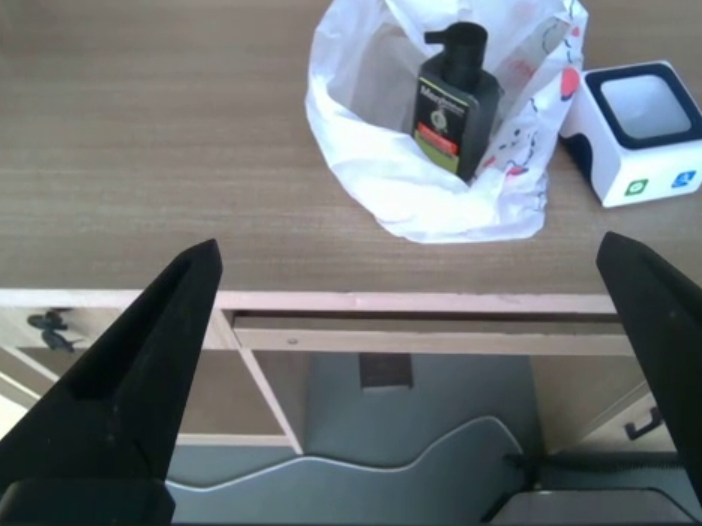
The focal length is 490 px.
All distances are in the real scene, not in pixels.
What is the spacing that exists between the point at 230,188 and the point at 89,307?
6.34 inches

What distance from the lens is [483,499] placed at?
91.5cm

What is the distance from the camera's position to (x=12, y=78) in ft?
1.762

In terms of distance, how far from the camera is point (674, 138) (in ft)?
1.295

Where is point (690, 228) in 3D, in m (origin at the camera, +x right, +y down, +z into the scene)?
(0.292, -0.030, 0.415)

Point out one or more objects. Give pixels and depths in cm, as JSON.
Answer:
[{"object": "bag", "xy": [377, 191], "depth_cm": 38.3}]

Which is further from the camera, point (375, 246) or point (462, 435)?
point (462, 435)

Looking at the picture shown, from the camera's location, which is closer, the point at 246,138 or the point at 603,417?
the point at 246,138

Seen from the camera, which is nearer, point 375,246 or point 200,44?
point 375,246

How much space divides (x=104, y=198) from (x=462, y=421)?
0.813 metres

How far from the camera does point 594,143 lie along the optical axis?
413 millimetres

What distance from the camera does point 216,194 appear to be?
43.9 cm

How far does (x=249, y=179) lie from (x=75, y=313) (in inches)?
7.61

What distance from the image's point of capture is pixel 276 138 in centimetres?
47.8

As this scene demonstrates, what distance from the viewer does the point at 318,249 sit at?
403 mm

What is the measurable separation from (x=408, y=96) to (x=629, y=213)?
0.776ft

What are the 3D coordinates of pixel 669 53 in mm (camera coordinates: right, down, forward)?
(362, -239, 553)

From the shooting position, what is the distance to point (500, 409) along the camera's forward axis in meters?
1.011
